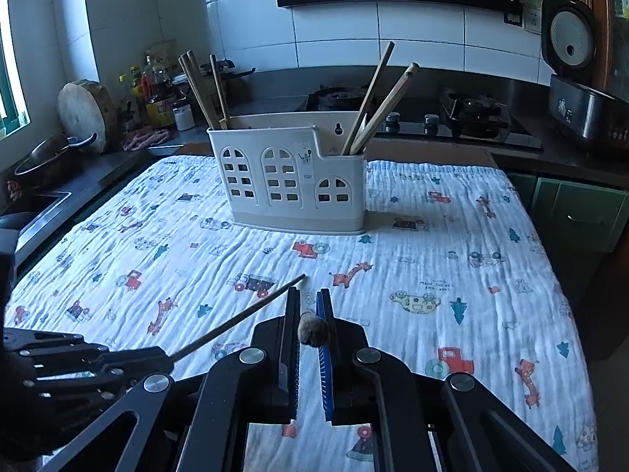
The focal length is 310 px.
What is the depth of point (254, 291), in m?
0.32
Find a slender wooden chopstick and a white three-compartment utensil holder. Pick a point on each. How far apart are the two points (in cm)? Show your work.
Slender wooden chopstick: at (399, 88), depth ≈ 23.8 cm
White three-compartment utensil holder: at (286, 177), depth ≈ 36.1 cm
Offset in the image plane ≈ 12.1 cm
Depth offset = 36.1 - 23.8 = 12.3 cm
Total distance = √(offset in the image plane² + depth offset²) = √(12.1² + 12.3²) = 17.3 cm
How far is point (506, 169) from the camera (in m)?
0.61
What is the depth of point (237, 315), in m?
0.29
